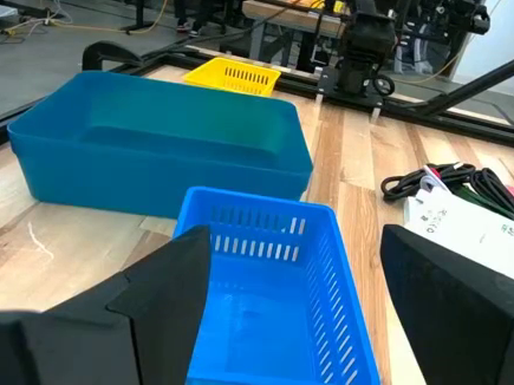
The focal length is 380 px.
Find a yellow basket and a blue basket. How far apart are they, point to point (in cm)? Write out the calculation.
Yellow basket: pixel (223, 73), depth ≈ 66.2 cm
Blue basket: pixel (127, 138), depth ≈ 46.1 cm
Offset in the image plane ≈ 16.3 cm
Depth offset = 66.2 - 46.1 = 20.1 cm
Straight-line distance = √(offset in the image plane² + depth offset²) = √(16.3² + 20.1²) = 25.9 cm
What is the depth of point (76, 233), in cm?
31.1
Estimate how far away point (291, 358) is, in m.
0.244
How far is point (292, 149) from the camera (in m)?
0.426
